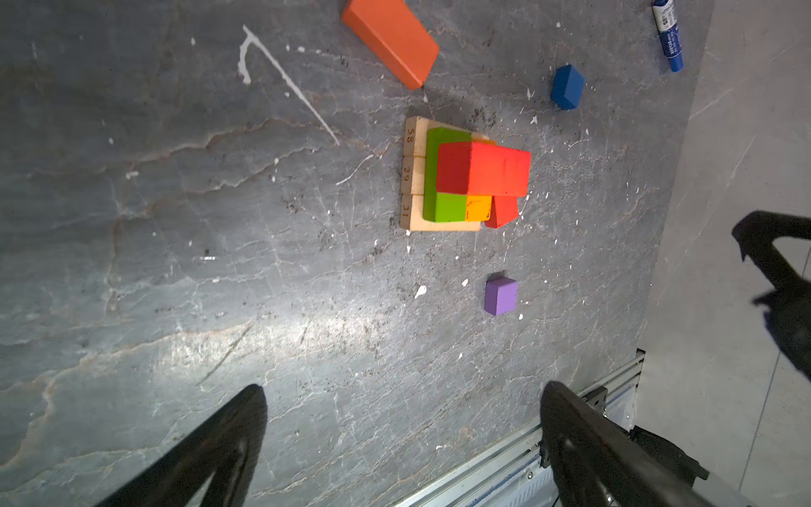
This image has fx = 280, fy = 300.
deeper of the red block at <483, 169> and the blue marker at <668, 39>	The blue marker
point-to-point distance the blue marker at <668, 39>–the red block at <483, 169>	46.9 cm
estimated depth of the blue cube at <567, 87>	28.4 cm
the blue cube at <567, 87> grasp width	3.4 cm
